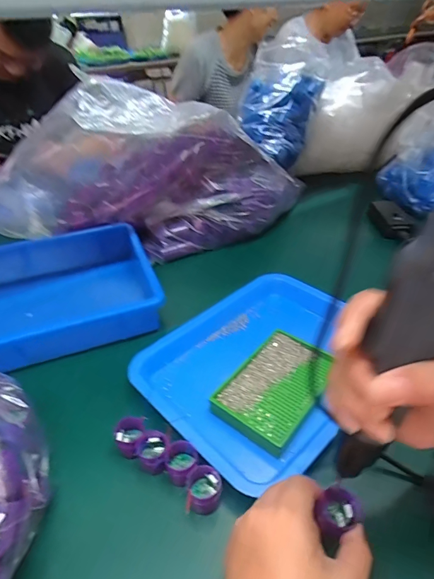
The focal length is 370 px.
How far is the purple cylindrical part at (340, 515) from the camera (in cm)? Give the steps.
Endpoints: (337, 485), (337, 539)
Real size ≈ 4.2 cm
Size in pixels = 539 − 485 = 54 px
Depth = focal length × real size / size in pixels = 370 × 4.2 / 54 = 28.8 cm
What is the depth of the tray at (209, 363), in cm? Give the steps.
Endpoints: (150, 405), (326, 295)
Real size ≈ 25.7 cm
Size in pixels = √((326 − 150)² + (405 − 295)²) = 208 px
Depth = focal length × real size / size in pixels = 370 × 25.7 / 208 = 45.7 cm
